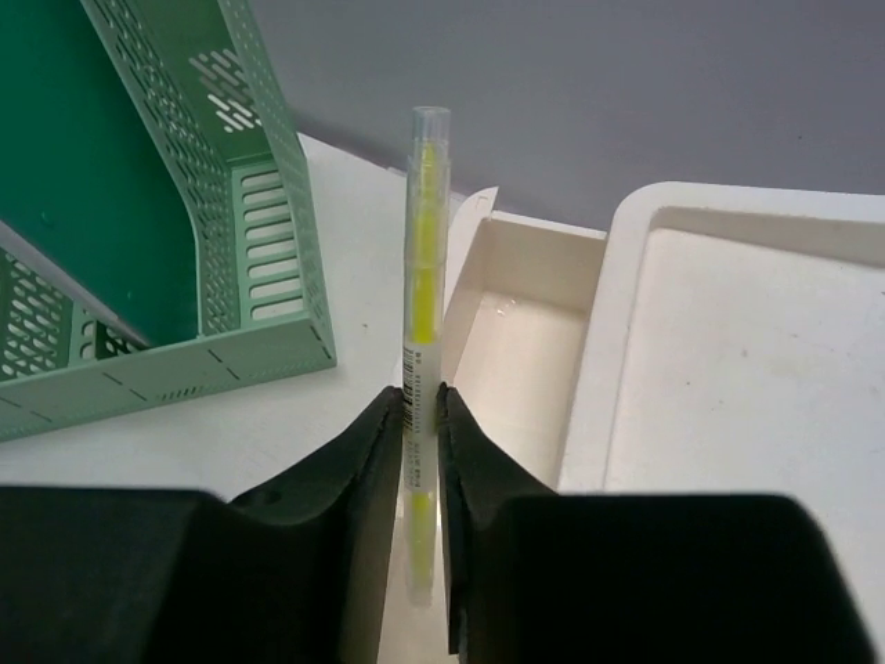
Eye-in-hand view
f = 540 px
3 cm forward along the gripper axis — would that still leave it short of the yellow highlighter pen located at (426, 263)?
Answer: No
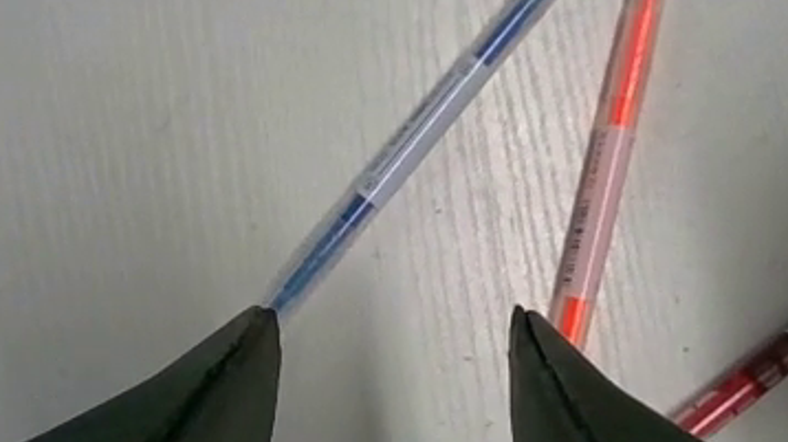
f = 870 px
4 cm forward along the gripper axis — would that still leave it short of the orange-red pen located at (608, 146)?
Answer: Yes
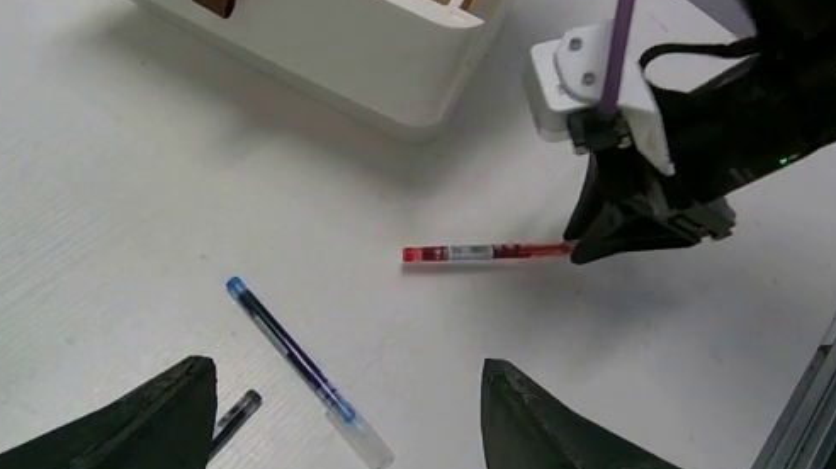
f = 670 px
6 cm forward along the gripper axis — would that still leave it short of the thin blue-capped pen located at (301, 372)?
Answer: Yes
